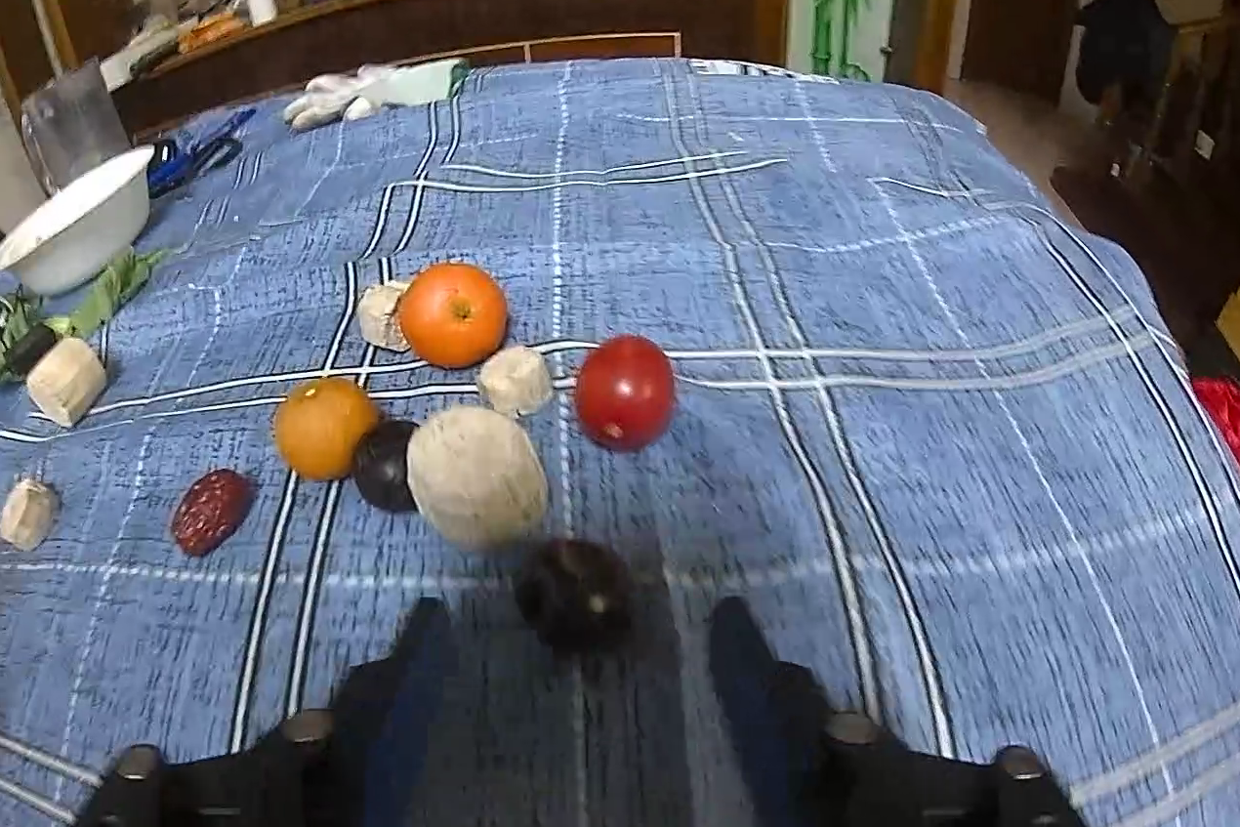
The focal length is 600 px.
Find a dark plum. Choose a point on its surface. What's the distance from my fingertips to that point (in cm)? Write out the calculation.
Where the fingertips would meet: pixel (581, 628), depth: about 12.9 cm
Dark plum: pixel (575, 606), depth: about 12.6 cm
Ahead = object depth - fingertip depth = 12.6 - 12.9 = -0.3 cm
Right of the fingertips: about -0.1 cm
Down from the fingertips: about -0.6 cm
Total distance = sqrt(ahead^2 + right^2 + down^2) = sqrt((-0.3)^2 + (-0.1)^2 + (-0.6)^2) = 0.7 cm
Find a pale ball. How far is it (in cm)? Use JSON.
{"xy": [477, 489], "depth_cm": 13.8}
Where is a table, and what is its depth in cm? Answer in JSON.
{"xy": [878, 404], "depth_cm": 17.7}
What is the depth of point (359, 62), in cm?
66.6
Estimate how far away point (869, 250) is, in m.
0.23
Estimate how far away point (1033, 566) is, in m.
0.13
